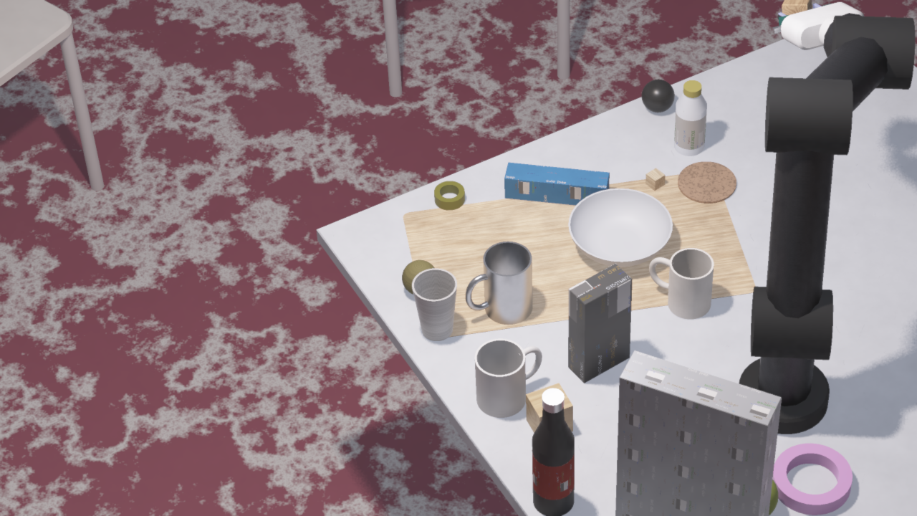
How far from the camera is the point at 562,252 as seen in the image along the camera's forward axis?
3.501 metres

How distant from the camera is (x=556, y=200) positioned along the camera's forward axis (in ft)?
11.727

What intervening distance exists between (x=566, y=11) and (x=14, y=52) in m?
1.207

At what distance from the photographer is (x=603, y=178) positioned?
11.649 ft

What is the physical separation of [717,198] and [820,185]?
1.910 feet

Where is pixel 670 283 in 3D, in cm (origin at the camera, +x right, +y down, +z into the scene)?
(32.9, 3.9, 336.5)

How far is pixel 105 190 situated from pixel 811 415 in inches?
78.33

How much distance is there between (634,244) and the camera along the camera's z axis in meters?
3.504

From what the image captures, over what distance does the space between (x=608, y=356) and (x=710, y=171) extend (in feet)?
1.543

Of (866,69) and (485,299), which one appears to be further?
(485,299)

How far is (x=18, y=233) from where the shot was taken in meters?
4.599

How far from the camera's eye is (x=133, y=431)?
4206mm

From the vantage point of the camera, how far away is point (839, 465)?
3149 millimetres

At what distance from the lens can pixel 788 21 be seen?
3250 millimetres

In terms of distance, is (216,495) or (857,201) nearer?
(857,201)

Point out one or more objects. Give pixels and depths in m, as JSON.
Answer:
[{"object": "mug", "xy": [505, 283], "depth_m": 3.329}]

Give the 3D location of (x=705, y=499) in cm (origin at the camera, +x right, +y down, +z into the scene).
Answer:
(34.1, 33.4, 299.9)

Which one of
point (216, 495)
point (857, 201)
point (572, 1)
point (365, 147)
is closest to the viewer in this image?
point (857, 201)
